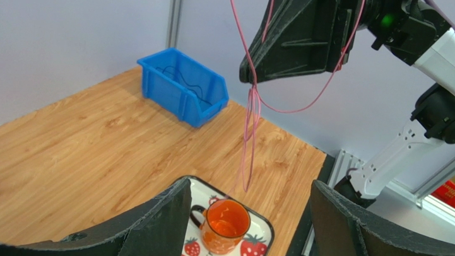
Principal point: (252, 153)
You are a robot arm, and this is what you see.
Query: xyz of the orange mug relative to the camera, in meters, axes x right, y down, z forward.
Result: (-0.060, 0.159, 0.590)
